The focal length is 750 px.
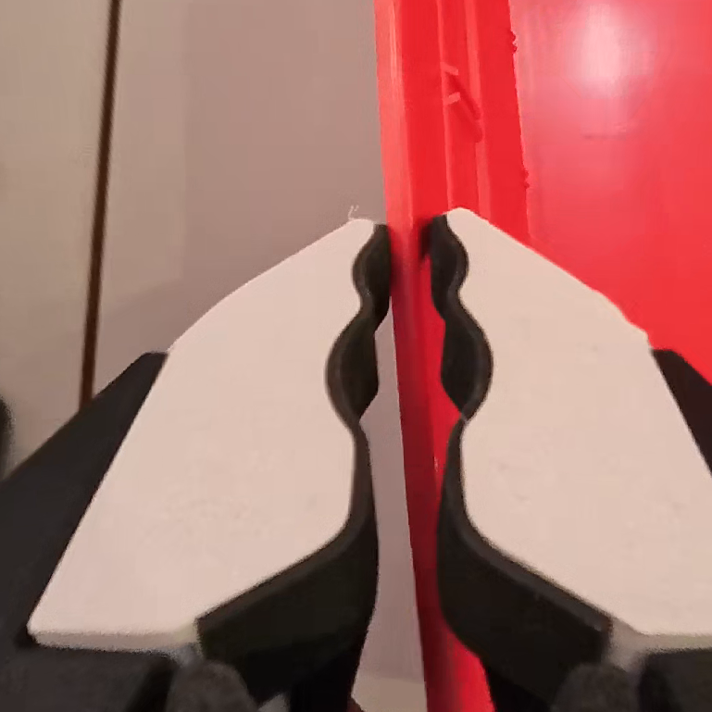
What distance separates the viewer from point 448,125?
15.5 centimetres

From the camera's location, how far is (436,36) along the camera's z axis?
0.154 metres

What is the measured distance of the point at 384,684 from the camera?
0.233 meters

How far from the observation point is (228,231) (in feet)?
0.863

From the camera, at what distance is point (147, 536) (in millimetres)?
74

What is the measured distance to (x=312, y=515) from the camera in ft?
0.247

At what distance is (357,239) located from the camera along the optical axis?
0.380ft
